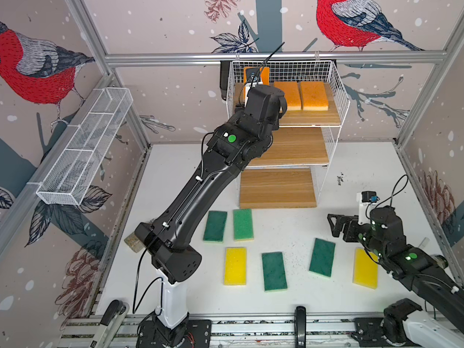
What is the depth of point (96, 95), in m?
0.882
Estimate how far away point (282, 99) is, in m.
0.507
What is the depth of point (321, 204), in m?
1.017
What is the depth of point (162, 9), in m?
0.815
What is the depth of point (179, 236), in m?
0.458
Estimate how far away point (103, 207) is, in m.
0.961
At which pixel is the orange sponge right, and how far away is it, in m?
(314, 97), 0.745 m
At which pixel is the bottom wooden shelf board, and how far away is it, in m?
(259, 188), 1.059 m
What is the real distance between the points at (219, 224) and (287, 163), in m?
0.335
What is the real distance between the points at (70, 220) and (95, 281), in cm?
24.3
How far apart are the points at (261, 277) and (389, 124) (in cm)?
87.3
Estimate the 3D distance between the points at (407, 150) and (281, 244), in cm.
79.4
